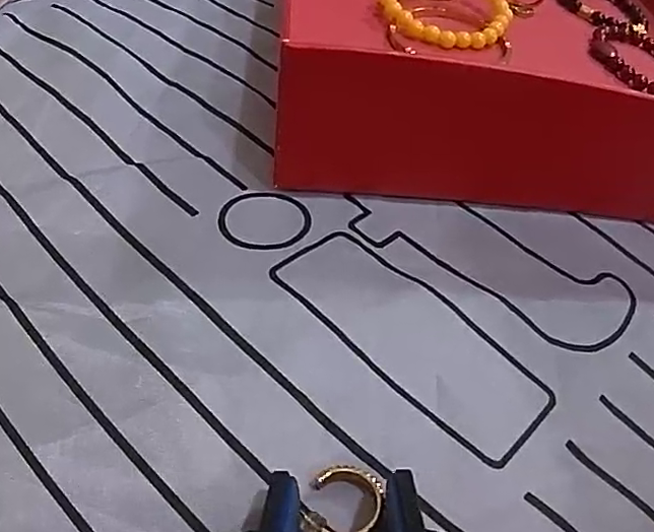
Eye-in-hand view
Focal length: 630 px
Query: Is point <78, 328> further away from the camera than point <1, 514>?
Result: yep
Query: Is point <530, 397> further away from the camera than point <250, 54>?
Result: nope
Query: Is point <291, 103> further away from the camera than point <653, 518>?
Result: yep
Query: Can you tell how far point <178, 139> is from the camera, in centimetres? Write numbers in words.
Result: nineteen centimetres
